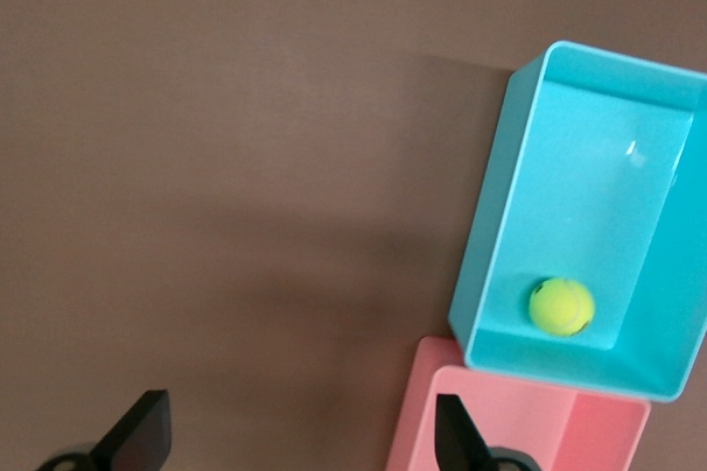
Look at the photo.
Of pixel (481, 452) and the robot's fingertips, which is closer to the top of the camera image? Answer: the robot's fingertips
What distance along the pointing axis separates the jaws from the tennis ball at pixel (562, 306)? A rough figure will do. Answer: 33 centimeters
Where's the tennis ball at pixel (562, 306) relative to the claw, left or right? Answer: right
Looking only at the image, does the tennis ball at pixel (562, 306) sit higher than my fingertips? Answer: yes
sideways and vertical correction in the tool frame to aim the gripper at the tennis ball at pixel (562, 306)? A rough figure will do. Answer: 27 centimeters to the right, 5 centimeters down
